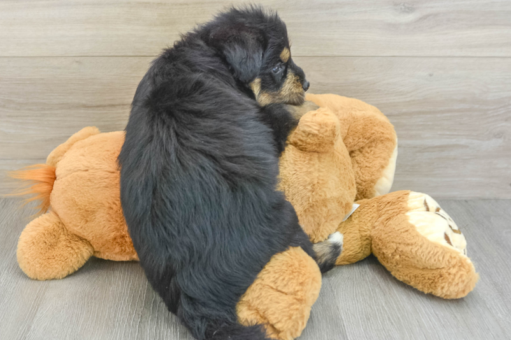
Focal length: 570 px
the tan plush toy @ (307, 180) span across (centimeters)	24.9
the tan plush toy @ (307, 180) estimated length (centimeters)	44.0
